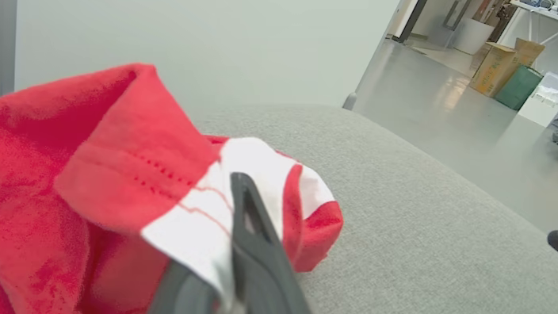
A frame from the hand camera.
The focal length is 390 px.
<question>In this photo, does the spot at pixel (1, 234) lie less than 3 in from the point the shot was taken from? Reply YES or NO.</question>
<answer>NO.</answer>
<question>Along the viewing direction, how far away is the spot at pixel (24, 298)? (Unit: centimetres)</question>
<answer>I'd estimate 11.5 cm.</answer>
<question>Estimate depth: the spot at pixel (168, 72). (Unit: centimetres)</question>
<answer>Looks like 73.4 cm.</answer>
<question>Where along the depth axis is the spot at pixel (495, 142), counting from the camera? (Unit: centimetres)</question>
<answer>Its depth is about 243.8 cm.</answer>
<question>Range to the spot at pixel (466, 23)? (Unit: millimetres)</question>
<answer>It's 4187 mm away.</answer>
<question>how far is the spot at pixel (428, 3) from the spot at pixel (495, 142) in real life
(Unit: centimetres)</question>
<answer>I get 197.1 cm.</answer>
